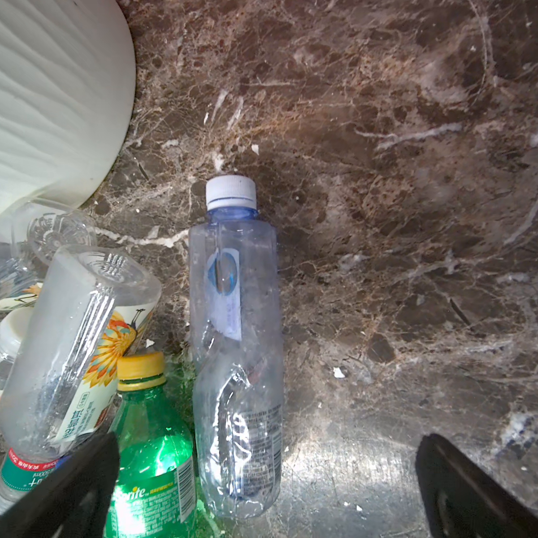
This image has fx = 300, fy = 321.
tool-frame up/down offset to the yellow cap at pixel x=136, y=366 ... Down 4.9 centimetres.
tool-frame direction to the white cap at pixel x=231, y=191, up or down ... Up.
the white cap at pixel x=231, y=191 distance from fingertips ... 13.2 centimetres.
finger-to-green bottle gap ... 12.7 centimetres.
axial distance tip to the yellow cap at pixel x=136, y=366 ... 8.8 centimetres.
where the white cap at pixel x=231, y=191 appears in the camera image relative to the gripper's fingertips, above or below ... Above.
